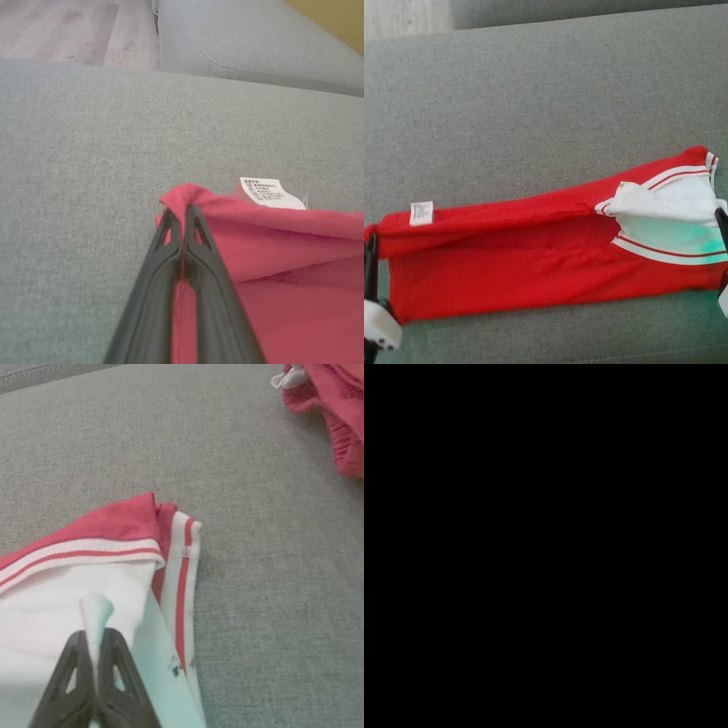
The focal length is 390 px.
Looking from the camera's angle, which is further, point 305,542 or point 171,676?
point 305,542

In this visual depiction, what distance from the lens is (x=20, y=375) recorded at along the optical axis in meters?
0.50

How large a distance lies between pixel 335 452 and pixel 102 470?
4.93 inches

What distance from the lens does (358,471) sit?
21.5cm

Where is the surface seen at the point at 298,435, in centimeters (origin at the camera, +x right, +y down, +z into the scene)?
(6.5, -6.2, 25.9)

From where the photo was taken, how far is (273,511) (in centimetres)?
21.8

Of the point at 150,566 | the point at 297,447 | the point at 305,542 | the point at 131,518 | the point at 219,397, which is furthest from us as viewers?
the point at 219,397

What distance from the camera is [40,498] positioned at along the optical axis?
23.2cm

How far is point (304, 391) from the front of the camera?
258mm

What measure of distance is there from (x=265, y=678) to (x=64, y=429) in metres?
0.22

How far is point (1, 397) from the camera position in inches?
13.77

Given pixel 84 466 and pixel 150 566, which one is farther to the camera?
pixel 84 466

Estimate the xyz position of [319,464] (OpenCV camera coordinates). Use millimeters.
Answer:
(71, -42, 240)

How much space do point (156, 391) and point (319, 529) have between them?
17.3 cm

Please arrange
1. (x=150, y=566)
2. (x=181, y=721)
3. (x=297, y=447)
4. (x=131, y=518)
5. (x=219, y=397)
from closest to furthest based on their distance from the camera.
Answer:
(x=181, y=721)
(x=150, y=566)
(x=131, y=518)
(x=297, y=447)
(x=219, y=397)

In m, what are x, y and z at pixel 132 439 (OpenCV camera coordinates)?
(-0.033, -0.069, 0.269)

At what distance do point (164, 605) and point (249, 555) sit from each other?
0.167ft

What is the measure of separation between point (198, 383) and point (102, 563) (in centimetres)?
20.3

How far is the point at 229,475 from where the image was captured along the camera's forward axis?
0.24 m

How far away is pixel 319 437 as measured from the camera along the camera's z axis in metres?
0.26

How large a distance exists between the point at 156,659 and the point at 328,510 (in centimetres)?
11.9

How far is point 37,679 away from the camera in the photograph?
0.394ft

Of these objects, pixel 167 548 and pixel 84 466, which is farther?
pixel 84 466
